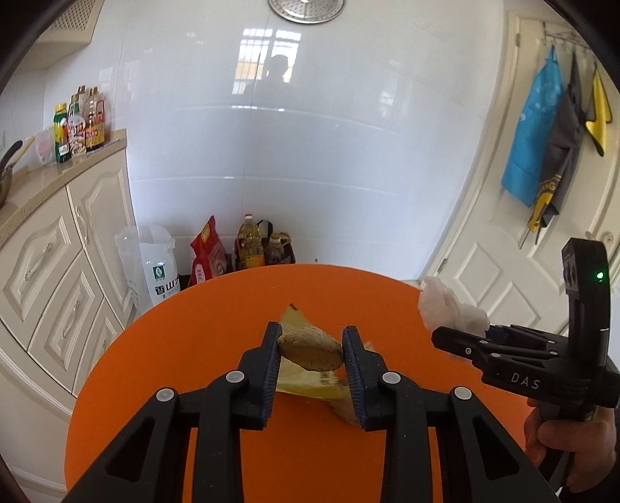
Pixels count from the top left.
Is the spot at pixel (311,347) more remote from the camera than pixel (227,126)? Write 1 for yes and 0 for no.
0

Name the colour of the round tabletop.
Orange.

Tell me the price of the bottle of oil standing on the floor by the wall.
I can't tell its price from the photo.

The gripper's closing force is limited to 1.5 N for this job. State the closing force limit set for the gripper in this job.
The closing force limit is 1.5 N.

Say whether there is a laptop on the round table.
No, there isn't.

What's the as-the-crow-flies distance from pixel (250,120) to the spot at pixel (311,347)? Use a full sentence.
The distance separating pixel (250,120) and the spot at pixel (311,347) is roughly 0.735 meters.

